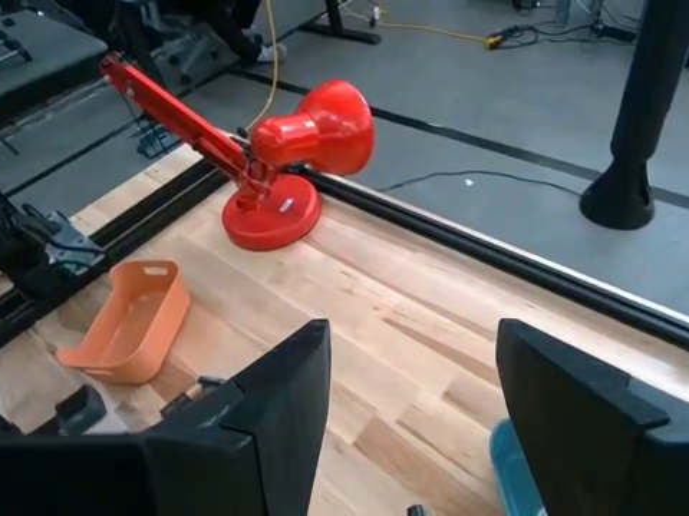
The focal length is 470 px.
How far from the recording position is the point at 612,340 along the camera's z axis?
18.79 inches

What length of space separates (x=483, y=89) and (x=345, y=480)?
251.7cm

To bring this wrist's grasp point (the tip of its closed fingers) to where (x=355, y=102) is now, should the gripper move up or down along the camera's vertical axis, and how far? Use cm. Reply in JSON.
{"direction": "up", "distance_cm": 21.5}

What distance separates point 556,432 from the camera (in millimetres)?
76

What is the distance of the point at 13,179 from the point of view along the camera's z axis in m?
2.708

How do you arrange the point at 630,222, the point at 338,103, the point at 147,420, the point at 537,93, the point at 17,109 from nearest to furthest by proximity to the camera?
the point at 147,420
the point at 338,103
the point at 17,109
the point at 630,222
the point at 537,93

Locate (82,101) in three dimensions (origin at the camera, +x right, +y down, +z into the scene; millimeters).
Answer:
(-1787, -1076, 3299)

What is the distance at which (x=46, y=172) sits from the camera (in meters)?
2.695

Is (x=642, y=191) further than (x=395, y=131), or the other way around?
(x=395, y=131)

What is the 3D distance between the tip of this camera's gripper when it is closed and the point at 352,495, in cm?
37.7

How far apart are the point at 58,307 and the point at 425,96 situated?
232.8 cm

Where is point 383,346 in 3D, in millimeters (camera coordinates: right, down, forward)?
(46, 101, 531)

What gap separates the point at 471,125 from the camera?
2333 mm

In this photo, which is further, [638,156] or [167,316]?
[638,156]

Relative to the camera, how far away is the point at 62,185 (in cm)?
257.6

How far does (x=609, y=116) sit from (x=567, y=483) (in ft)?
8.335

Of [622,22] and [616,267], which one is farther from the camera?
[622,22]

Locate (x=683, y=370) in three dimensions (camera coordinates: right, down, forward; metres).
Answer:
(0.338, 0.112, 0.439)

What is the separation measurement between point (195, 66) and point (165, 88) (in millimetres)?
282

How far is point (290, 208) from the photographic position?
692 mm

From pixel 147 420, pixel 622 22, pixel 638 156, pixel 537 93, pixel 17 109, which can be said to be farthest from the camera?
pixel 622 22

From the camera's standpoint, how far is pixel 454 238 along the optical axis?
608 mm

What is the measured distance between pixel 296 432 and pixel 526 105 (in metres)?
2.611

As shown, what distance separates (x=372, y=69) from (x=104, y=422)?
2.821 meters

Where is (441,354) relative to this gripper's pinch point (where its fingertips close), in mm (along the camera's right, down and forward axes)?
(89, 88, 400)

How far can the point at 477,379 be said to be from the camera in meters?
0.480

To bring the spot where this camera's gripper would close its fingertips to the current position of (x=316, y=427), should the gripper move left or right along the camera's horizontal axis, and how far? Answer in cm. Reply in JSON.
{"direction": "left", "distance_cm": 2.3}
